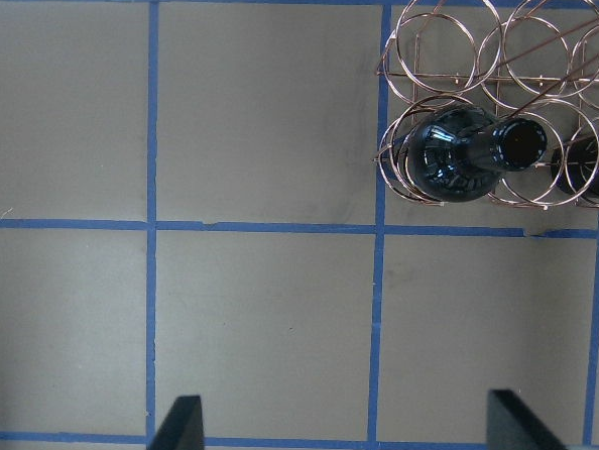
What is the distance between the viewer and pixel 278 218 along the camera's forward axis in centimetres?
50.1

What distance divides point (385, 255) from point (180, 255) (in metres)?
0.222

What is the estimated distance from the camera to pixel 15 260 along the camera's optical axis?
51.2cm

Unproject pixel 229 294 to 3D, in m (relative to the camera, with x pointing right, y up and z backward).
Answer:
(-0.076, -0.075, -0.508)

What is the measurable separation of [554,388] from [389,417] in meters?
0.183

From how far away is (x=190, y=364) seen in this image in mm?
514

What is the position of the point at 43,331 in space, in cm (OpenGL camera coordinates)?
(-28.1, -11.7, -51.6)

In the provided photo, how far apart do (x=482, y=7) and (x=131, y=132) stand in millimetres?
391

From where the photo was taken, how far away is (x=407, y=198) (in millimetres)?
456

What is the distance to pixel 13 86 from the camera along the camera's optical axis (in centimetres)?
50.0

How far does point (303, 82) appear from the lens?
19.33 inches

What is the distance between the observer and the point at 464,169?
0.308m

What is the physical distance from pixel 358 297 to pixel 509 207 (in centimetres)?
18.9

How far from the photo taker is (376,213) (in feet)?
1.632

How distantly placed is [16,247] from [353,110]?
39.3 cm

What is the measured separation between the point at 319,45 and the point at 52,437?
1.706ft

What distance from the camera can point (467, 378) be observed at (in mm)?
506

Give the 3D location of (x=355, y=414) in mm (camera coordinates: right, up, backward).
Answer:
(62, -209, -512)
